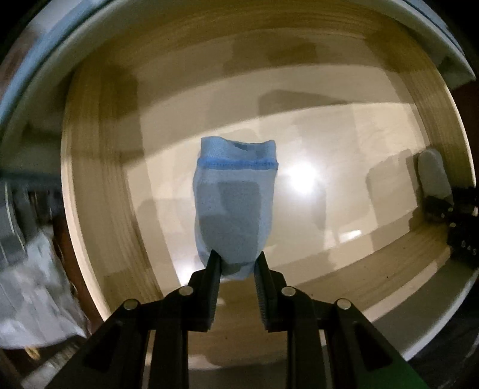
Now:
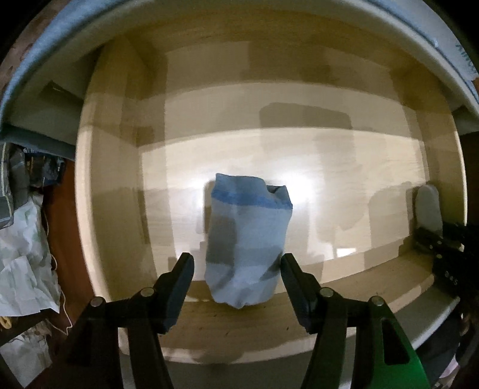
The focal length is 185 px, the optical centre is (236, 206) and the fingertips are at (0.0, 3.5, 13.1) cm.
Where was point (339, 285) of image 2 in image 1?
[345, 273]
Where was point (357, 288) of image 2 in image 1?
[366, 273]
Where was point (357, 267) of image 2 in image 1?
[364, 250]
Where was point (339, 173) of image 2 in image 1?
[330, 153]
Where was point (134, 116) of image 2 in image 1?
[112, 137]
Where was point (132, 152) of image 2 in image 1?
[116, 171]
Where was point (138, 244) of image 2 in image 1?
[135, 259]
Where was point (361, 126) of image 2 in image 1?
[348, 99]
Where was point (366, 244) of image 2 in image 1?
[371, 223]
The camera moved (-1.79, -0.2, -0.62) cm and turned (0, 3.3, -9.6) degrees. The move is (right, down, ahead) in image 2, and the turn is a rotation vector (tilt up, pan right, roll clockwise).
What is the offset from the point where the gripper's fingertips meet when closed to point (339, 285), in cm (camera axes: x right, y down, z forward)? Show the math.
Match in image 1: (345, 273)
Lens distortion: too large to triangulate
Depth by eye ≈ 15.7 cm
Right of the camera ≈ 10.6 cm
Down from the camera ≈ 8.2 cm
Offset = (right, down, depth) − fingertips = (10.6, 8.2, 15.7) − (0.0, 3.5, 13.1) = (10.6, 4.7, 2.6) cm
If I closed now, would that point be between the fingertips? no
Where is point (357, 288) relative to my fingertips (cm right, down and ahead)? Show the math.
Match in image 1: (366, 273)
Lens distortion: too large to triangulate
Depth by eye ≈ 14.4 cm
Right of the camera ≈ 12.3 cm
Down from the camera ≈ 8.3 cm
Offset = (right, down, depth) − fingertips = (12.3, 8.3, 14.4) − (0.0, 3.5, 13.1) = (12.3, 4.8, 1.3) cm
If I closed now, would that point be between the fingertips? no
